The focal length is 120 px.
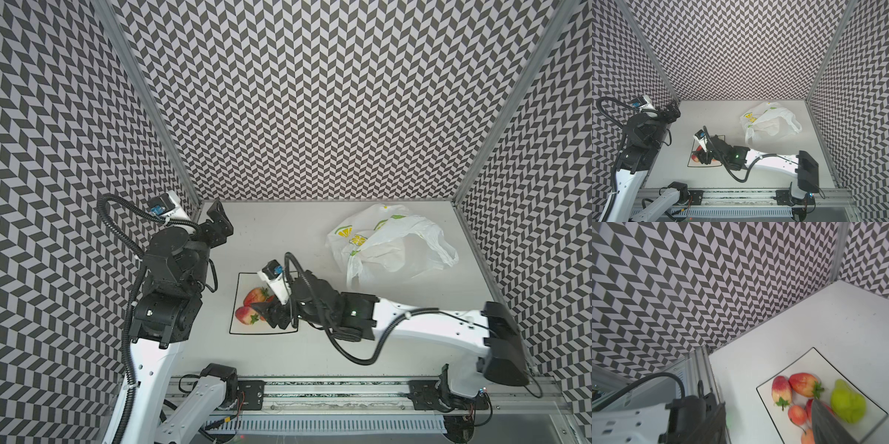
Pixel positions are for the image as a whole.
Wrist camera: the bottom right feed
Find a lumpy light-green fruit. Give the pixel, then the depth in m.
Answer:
(847,402), 0.227 m

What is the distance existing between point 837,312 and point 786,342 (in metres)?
0.24

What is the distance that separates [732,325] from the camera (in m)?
0.57

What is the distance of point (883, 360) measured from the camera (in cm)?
28.8

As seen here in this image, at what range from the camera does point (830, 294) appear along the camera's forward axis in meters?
0.51

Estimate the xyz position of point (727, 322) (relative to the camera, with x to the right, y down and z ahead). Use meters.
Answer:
(-0.050, -0.043, 0.552)

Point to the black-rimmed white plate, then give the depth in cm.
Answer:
(785, 371), 36.5 cm

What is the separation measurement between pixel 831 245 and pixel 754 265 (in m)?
0.38

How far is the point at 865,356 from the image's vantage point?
312mm

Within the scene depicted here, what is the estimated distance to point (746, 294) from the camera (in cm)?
51.4

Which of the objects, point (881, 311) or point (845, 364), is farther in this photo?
point (881, 311)

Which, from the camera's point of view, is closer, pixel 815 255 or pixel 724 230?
pixel 724 230

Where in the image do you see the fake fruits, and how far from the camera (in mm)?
(803,384), 299 mm

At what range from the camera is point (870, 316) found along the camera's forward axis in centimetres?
38.2

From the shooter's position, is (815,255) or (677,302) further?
(815,255)

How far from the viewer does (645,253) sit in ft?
1.15

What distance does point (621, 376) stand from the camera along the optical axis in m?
0.51

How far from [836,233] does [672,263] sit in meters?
0.65

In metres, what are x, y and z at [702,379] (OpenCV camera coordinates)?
(-0.124, 0.148, 0.443)

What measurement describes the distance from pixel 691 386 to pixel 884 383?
54.8 cm
